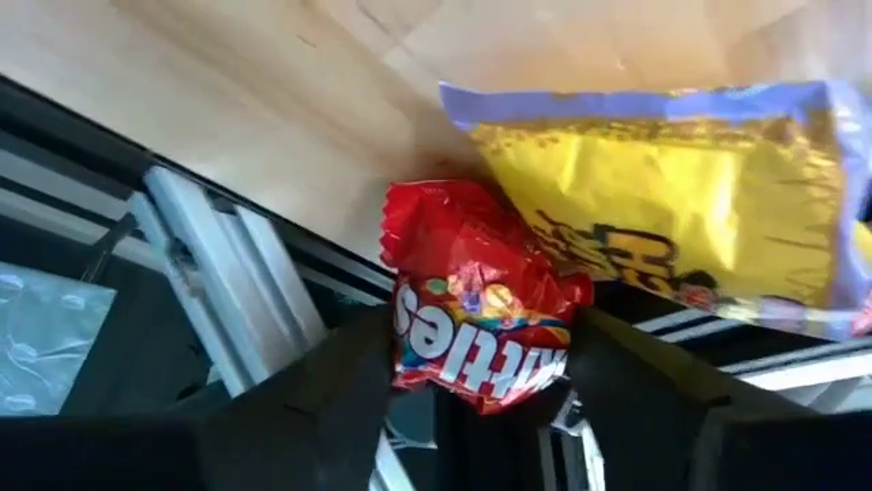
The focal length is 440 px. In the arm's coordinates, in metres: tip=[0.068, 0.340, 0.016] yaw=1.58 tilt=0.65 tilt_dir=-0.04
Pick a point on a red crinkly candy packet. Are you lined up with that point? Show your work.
Red crinkly candy packet: pixel (485, 302)
Where the gripper would land if lowered vertically: (487, 321)
Error right in the image ~ -0.003 m
Error up in the image ~ 0.018 m
Image right, in the arm's axes = (cos(yaw), sin(yaw)) = (cos(1.58), sin(1.58)) = (-0.009, 1.000)
Image up, in the arm's axes = (-sin(yaw), cos(yaw)) = (-1.000, -0.009)
Move = error right * image right + error up * image up = -0.003 * (-0.009, 1.000) + 0.018 * (-1.000, -0.009) = (-0.018, -0.003) m
Goal = tip + move = (0.068, 0.340) + (-0.018, -0.003) = (0.050, 0.337) m
Distance to move = sqrt((-0.018)**2 + (-0.003)**2) = 0.018 m
Lined up (within 0.02 m)? 0.018 < 0.02, so yes
